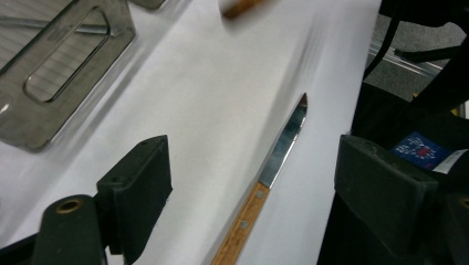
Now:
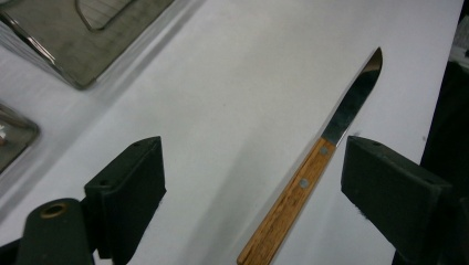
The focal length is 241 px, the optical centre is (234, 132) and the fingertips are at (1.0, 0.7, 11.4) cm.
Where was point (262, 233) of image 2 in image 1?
out of view
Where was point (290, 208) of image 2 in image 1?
[234, 247]
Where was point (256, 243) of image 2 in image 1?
out of view
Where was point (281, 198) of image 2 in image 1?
[226, 239]
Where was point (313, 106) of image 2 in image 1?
[252, 152]
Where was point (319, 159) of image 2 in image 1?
[256, 202]
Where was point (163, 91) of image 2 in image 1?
[118, 147]
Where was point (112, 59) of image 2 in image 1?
[65, 118]
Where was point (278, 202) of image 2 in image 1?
[224, 243]
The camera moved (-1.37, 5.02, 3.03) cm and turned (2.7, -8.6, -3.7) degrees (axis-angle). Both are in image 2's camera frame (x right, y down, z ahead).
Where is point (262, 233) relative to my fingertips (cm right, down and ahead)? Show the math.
Same point in image 1: out of view, so can't triangulate
Estimated depth ≈ 14.0 cm
Right of the camera = (x − centre x) × depth / focal length = (262 − 234) × 14.0 / 241 = 1.6 cm
Down from the camera = (y − centre y) × depth / focal length = (233 − 132) × 14.0 / 241 = 5.9 cm
Offset = (right, down, depth) − fingertips = (1.6, 5.9, 14.0) − (1.0, 0.7, 11.4) = (0.6, 5.2, 2.6) cm
Between the fingers? no
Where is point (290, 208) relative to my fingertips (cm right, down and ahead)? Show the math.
Same point in image 1: (234, 247)
Lens distortion: small
Without the rotation = (234, 247) rotated by (-2.7, 8.6, 3.7) degrees = (263, 263)
Parallax in y = 263 − 208 = 55 px
Pixels from centre = 263 − 132 = 131 px
Depth = (focal length × move down − pixels from centre × move ahead) / parallax = (241 × 5.02 − 131 × 3.03) / 55 = (1209.82 − 396.93) / 55 = 812.89 / 55 = 14.8 cm
Right of the camera = (x − centre x) × depth / focal length = (290 − 234) × 14.8 / 241 = 3.4 cm
Down from the camera = (y − centre y) × depth / focal length = (208 − 132) × 14.8 / 241 = 4.7 cm
Offset = (right, down, depth) − fingertips = (3.4, 4.7, 14.8) − (1.0, 0.7, 11.4) = (2.4, 4.0, 3.4) cm
Between the fingers? no
